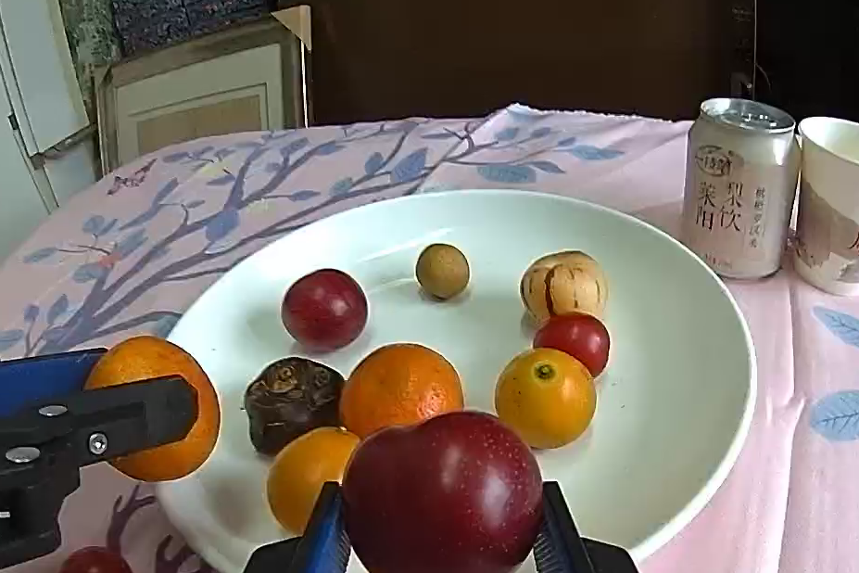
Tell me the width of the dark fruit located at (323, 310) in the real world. approx. 3.9 cm
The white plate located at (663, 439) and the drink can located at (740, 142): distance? approx. 15.6 cm
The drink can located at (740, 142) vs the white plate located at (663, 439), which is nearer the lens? the white plate
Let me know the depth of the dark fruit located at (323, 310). approx. 25.0 cm
